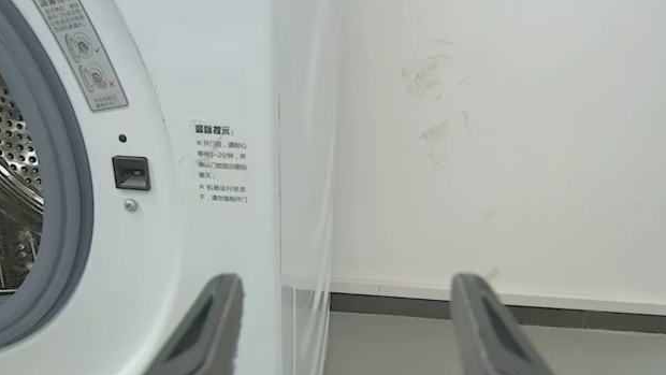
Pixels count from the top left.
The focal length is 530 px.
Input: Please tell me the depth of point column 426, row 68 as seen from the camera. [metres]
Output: approx. 0.888 metres
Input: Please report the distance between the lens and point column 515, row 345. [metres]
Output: approx. 0.091 metres
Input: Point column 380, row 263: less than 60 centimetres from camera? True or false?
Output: false
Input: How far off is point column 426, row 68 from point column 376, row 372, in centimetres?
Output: approx. 51.2 centimetres
